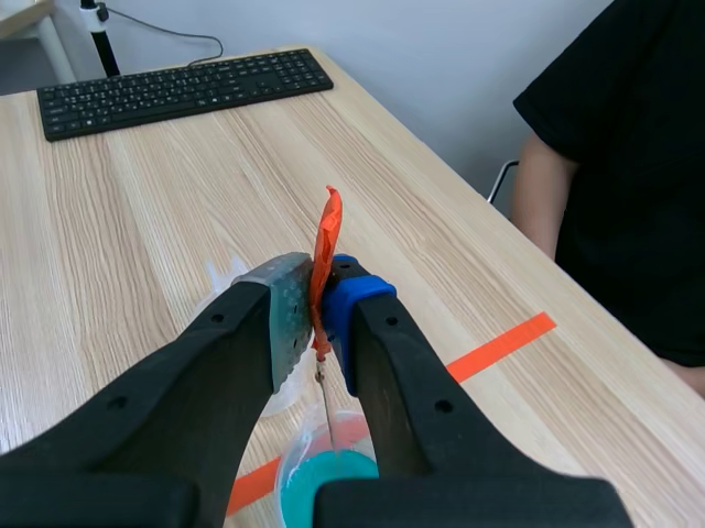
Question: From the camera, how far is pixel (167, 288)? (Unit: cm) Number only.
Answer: 43.5

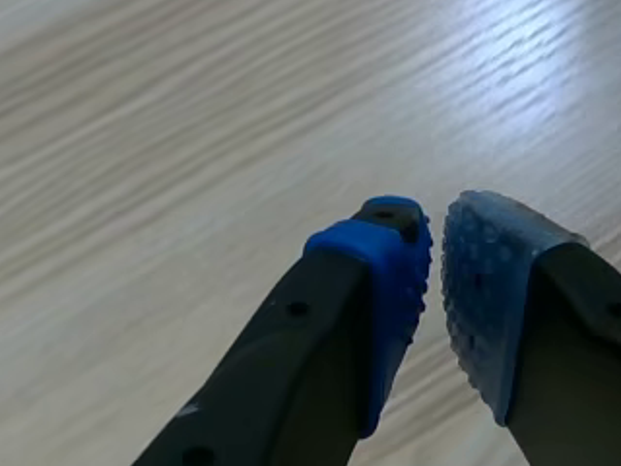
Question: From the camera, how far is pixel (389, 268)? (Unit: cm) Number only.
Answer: 11.2

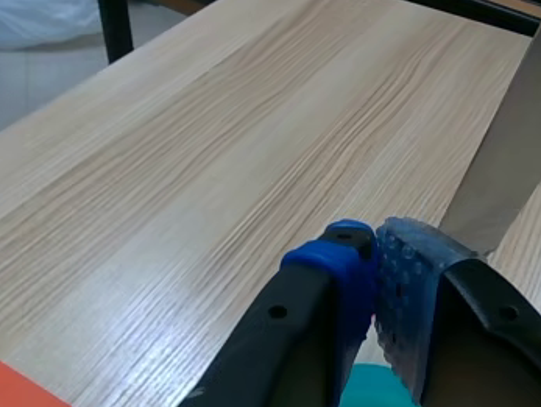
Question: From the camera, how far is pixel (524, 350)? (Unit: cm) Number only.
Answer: 7.7

